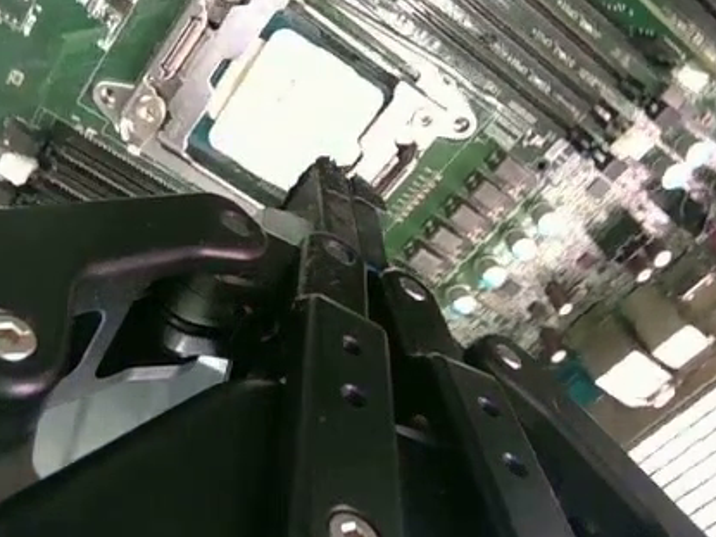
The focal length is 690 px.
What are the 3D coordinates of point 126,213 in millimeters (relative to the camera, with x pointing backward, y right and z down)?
(-95, -33, -8)

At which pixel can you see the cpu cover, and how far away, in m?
(188, 54), 0.189 m

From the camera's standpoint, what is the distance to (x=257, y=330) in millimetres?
111

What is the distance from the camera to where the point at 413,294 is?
0.124 meters

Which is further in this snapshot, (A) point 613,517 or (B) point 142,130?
(B) point 142,130

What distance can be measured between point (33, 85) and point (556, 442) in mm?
174

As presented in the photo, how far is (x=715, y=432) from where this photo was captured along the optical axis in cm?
23.5

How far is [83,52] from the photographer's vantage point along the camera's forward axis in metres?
0.191

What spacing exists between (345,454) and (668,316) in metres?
0.201

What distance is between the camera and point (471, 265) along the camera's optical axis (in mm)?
248

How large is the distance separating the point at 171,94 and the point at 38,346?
14.3cm

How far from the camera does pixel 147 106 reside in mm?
196

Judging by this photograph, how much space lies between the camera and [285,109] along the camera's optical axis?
7.88 inches

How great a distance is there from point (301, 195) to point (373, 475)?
0.291ft

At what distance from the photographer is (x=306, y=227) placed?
13.2 cm

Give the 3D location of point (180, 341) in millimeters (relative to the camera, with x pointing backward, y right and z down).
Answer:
(-105, -28, 11)

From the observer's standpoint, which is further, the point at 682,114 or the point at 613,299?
the point at 613,299

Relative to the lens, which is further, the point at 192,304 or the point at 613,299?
the point at 613,299
